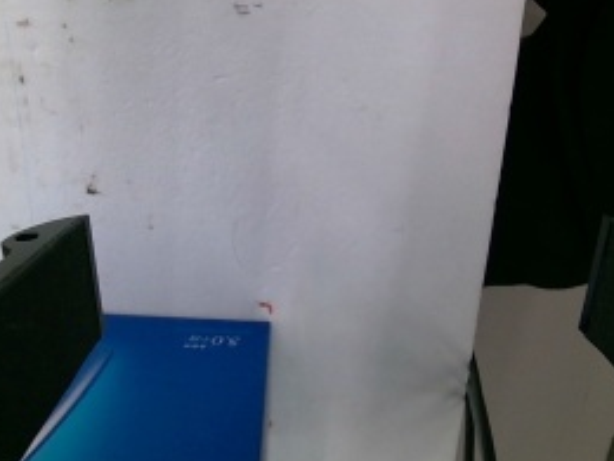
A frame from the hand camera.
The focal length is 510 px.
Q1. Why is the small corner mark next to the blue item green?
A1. It isn't green; the mark is red.

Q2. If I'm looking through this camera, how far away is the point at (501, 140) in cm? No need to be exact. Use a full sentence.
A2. The camera sees the point at (501, 140) at a depth of 32 cm.

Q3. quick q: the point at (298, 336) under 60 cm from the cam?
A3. yes

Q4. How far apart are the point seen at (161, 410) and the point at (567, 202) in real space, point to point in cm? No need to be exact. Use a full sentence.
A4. Measured point to point, the point seen at (161, 410) and the point at (567, 202) are 33 cm apart.

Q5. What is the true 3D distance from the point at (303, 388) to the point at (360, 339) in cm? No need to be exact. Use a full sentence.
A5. The distance from the point at (303, 388) to the point at (360, 339) is 6 cm.

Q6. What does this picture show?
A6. A flat blue item with pale printed text lies on a marked white surface, seen between two dark gripper fingers, with black material and a cable off to the right.

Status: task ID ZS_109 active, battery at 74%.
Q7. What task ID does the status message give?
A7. ZS_109

